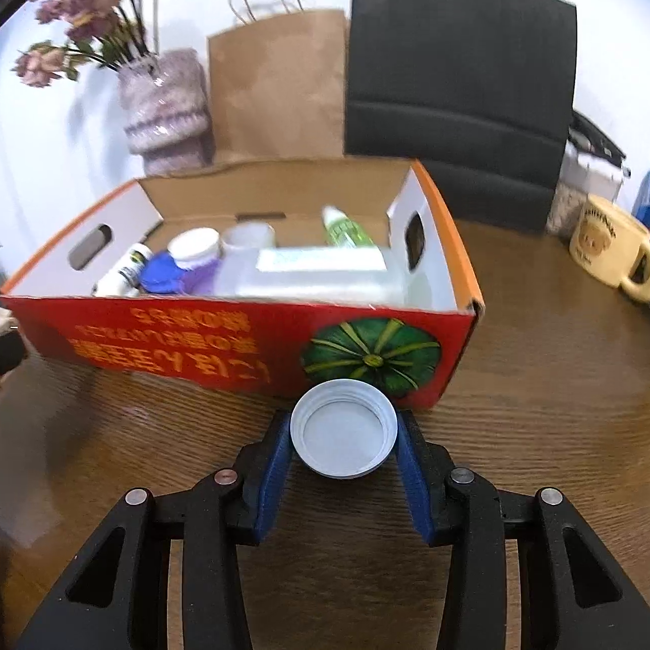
how wide is the round white plastic screw cap, more than 8 cm? (yes/no)
no

How far into the scene is the red cardboard box, counting from the camera? Round it.
It's about 12 cm away.

Let me know the depth of the round white plastic screw cap. Round it.
About 12 cm.

